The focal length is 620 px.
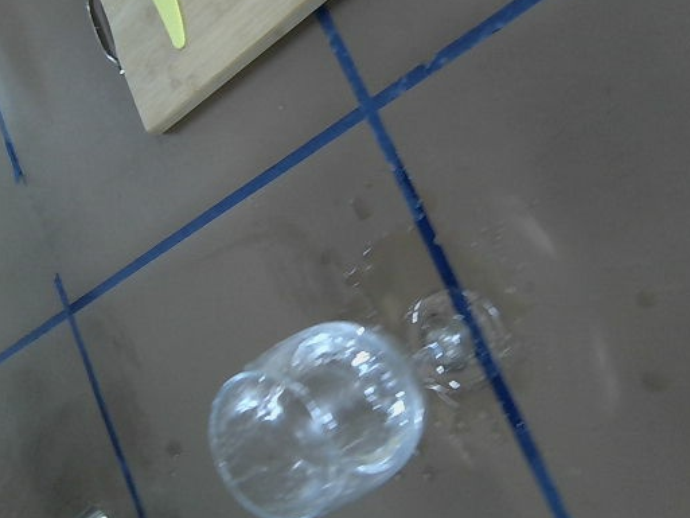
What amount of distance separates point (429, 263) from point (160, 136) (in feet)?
0.892

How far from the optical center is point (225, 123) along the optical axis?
19.54 inches

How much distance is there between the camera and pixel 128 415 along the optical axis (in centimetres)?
60.2

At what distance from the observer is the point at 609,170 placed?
0.353 m

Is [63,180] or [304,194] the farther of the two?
[63,180]

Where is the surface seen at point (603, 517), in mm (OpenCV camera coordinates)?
(152, 152, 377)

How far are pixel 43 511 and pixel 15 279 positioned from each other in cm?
26.6

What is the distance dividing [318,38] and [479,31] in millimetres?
120

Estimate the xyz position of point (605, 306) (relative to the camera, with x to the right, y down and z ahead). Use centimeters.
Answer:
(14.9, 2.7, 36.3)

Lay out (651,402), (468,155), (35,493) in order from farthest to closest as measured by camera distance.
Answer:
(35,493)
(468,155)
(651,402)

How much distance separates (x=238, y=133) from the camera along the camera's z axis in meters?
0.490

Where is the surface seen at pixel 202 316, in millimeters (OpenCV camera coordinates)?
(-123, 50, 534)

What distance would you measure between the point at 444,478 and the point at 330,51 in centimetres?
30.6

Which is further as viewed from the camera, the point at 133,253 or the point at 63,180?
the point at 63,180

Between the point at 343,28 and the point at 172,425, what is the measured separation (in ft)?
1.237

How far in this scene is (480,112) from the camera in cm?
38.7

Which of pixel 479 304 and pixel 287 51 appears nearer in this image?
pixel 479 304

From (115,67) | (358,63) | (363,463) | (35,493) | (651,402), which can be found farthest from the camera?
(35,493)

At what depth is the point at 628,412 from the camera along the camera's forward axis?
1.191 ft

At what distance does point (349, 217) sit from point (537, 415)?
179 millimetres

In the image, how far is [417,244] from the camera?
420 mm

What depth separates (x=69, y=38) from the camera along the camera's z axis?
587 mm

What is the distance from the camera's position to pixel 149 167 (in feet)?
1.798
